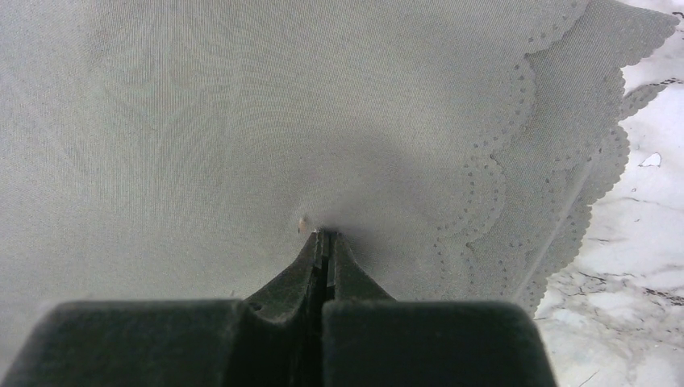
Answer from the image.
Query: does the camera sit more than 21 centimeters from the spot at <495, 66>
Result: no
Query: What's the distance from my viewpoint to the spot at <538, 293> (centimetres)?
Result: 15.7 centimeters
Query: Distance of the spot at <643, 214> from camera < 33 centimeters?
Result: yes
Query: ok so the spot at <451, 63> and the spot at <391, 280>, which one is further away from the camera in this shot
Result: the spot at <391, 280>
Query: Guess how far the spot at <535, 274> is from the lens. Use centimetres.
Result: 15.2 centimeters
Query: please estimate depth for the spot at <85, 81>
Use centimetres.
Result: 13.7 centimeters
